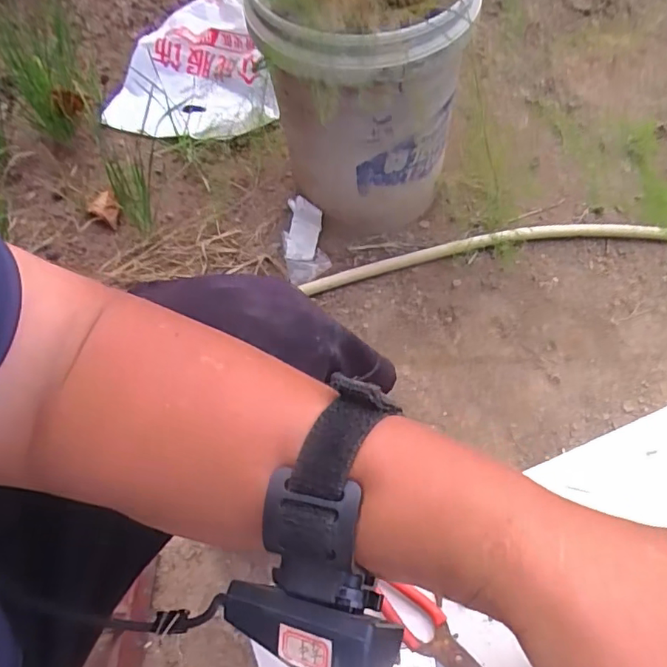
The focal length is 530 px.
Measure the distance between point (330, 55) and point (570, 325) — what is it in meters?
0.527

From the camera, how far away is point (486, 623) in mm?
334

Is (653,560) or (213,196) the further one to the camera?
(213,196)

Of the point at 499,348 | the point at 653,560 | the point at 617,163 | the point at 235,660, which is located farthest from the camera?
the point at 617,163

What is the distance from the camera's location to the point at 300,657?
0.196 m

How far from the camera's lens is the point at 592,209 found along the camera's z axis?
916 mm

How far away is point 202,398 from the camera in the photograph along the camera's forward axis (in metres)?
0.216

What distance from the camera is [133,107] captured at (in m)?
1.188

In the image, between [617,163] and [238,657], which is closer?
[238,657]

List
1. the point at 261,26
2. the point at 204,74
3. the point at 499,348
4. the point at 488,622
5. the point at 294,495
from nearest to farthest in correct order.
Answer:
the point at 294,495 → the point at 488,622 → the point at 261,26 → the point at 499,348 → the point at 204,74

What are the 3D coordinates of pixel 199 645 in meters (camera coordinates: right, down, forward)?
(-0.172, 0.405, 0.677)

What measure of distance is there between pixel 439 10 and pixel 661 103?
0.624 m

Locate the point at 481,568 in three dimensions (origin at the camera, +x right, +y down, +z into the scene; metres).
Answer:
(0.049, 0.077, 0.165)

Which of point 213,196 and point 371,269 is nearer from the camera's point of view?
point 371,269

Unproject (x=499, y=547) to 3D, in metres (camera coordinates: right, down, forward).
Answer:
(0.053, 0.069, 0.162)

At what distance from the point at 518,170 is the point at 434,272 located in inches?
10.66

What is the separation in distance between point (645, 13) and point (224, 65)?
0.882 m

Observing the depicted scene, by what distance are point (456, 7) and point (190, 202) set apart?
59.4 cm

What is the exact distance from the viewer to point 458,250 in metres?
0.907

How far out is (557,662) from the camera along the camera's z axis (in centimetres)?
14.8

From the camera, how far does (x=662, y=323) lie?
823 millimetres

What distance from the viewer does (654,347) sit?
0.803 m

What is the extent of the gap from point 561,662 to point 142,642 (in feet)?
2.158
